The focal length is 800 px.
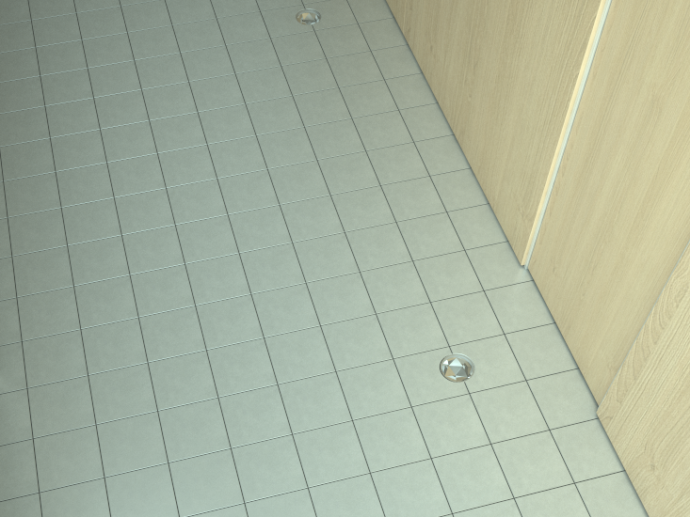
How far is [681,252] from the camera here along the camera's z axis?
336 cm

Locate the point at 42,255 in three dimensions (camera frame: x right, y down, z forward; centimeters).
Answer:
(-178, -1, 485)

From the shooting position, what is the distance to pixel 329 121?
18.7 feet

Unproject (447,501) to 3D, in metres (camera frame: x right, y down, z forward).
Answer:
(0.51, 1.17, 3.78)

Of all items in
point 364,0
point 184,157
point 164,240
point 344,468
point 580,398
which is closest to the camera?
point 344,468

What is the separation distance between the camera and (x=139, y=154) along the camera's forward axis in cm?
545

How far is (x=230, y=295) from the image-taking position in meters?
4.66

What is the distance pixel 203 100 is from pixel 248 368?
224 centimetres

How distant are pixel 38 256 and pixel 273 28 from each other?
253cm

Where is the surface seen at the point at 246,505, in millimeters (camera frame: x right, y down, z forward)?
(-483, 1177, 3745)

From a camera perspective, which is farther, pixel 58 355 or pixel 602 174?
pixel 58 355

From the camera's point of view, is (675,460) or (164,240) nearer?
(675,460)

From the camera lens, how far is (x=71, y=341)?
4417 mm

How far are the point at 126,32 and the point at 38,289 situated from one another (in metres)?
2.39

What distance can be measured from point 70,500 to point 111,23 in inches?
151

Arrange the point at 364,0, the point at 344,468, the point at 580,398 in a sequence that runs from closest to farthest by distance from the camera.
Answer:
1. the point at 344,468
2. the point at 580,398
3. the point at 364,0

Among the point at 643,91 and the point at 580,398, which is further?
the point at 580,398

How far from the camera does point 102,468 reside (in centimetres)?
387

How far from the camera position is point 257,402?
416cm

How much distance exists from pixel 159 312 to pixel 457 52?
241 cm

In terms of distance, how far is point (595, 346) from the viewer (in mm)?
4136

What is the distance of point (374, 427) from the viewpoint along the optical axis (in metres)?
4.07

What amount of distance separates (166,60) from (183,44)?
0.21m
